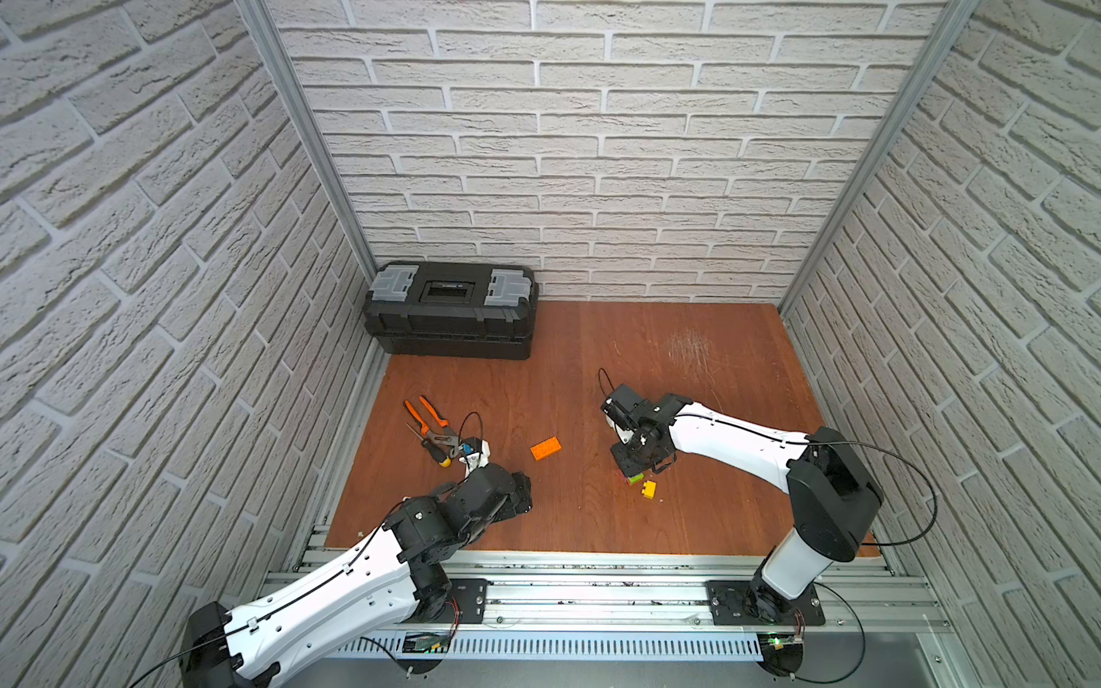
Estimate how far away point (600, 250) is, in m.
1.124
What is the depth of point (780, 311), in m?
1.251
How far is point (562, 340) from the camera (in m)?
1.161
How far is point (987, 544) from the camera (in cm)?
66.5
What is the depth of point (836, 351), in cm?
103.4
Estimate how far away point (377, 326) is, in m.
1.008
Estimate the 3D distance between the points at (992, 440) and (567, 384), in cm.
78.8
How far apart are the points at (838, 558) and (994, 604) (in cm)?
44.2
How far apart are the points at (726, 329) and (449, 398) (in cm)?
78.5
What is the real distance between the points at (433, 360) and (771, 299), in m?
0.996
